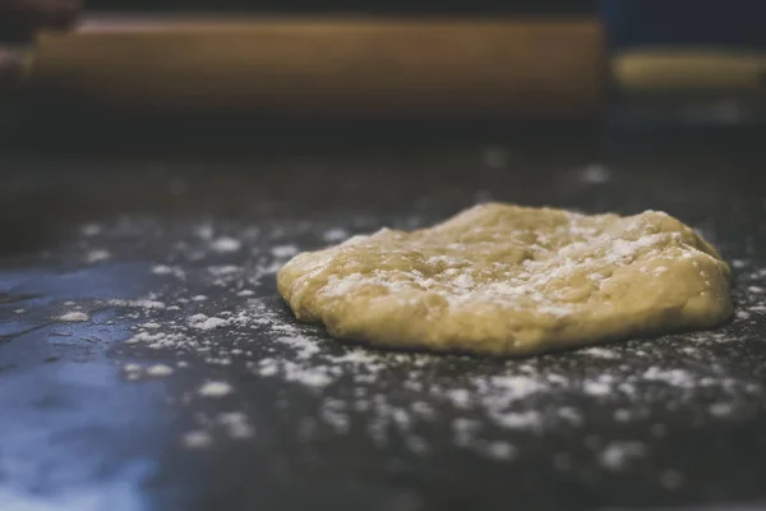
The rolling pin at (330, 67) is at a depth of 66.8 centimetres.
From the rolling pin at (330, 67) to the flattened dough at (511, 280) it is 30.1 centimetres.
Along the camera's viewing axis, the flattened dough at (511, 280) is 39.0 centimetres out.
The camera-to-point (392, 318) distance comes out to 36.8 centimetres.
